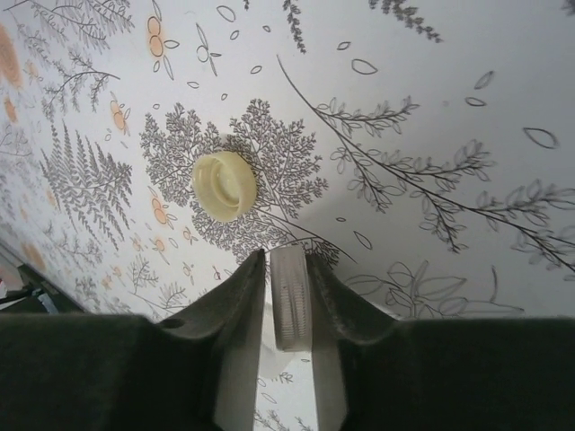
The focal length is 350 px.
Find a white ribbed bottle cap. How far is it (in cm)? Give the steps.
Location: (290, 305)
Opposite edges: (287, 246), (294, 351)
Apparent span = √((294 - 287)² + (351 - 246)²) = 105 px
Actual span ≈ 4.0 cm
Distance = focal length · actual span / apparent span = 350 · 4.0 / 105 = 13.3 cm
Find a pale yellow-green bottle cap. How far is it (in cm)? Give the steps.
Location: (223, 185)
Opposite edges: (217, 153), (232, 220)
Apparent span = √((232 - 217)² + (220 - 153)²) = 69 px
Actual span ≈ 3.0 cm
Distance = focal length · actual span / apparent span = 350 · 3.0 / 69 = 15.2 cm
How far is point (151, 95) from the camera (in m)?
0.176
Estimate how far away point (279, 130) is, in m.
0.136
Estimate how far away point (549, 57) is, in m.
0.080
